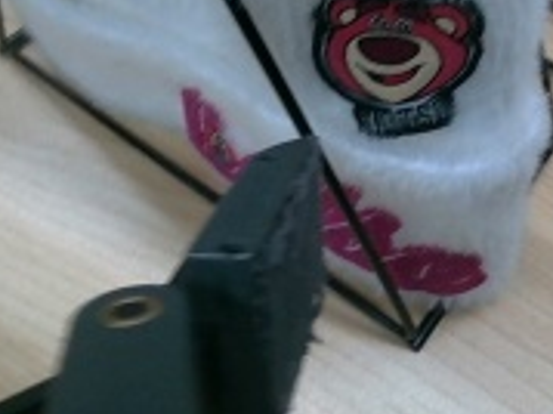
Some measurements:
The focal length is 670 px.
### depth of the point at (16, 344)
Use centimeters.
22.3 centimeters.

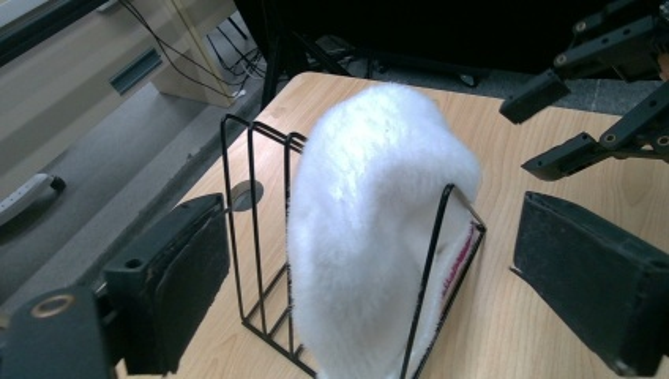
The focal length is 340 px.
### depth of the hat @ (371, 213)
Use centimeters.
13.1 centimeters.

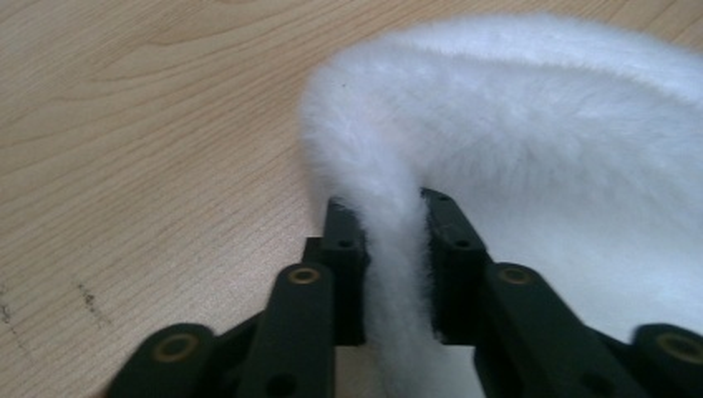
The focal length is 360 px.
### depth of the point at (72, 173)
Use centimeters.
11.9 centimeters.

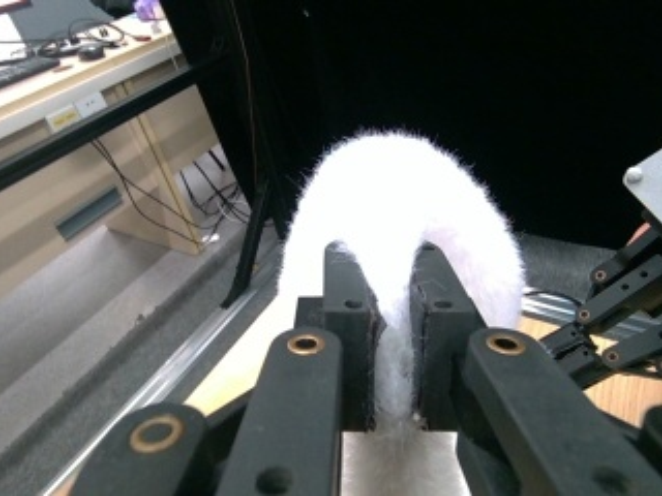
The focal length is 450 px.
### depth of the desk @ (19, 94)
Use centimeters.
113.7 centimeters.

